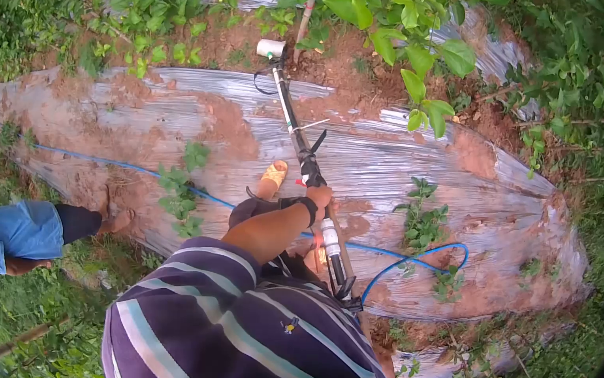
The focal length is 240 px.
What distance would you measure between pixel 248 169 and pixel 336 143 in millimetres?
470

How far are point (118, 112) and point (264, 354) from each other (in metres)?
1.669

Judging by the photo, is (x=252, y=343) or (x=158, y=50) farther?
(x=158, y=50)

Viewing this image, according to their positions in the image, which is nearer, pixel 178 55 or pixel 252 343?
pixel 252 343

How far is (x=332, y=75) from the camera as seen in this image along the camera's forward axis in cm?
113.8

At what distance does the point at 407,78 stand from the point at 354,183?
90.9cm

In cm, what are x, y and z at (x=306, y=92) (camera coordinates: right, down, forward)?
(2.8, -48.0, 115.9)

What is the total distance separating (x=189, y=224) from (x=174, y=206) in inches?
5.02

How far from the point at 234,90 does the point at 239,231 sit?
0.983m

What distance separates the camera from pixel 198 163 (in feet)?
3.789

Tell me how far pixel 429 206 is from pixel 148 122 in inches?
66.45

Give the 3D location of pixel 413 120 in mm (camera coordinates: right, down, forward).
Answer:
(188, -110, 365)

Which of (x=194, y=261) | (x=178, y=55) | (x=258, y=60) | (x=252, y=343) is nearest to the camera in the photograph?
(x=252, y=343)

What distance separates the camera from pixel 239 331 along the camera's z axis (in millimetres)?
176

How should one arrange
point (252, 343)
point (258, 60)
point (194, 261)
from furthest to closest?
point (258, 60) > point (194, 261) > point (252, 343)

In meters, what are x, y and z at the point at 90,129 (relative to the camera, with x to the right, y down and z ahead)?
(-1.539, -0.402, 1.234)

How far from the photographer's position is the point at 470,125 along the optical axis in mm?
1169

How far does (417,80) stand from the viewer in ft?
1.086

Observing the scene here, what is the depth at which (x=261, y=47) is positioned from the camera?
1.033 metres

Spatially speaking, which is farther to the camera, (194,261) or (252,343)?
(194,261)

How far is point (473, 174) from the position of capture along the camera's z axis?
1.213 metres

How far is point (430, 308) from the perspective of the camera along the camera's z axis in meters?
1.346

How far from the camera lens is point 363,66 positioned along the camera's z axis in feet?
3.725
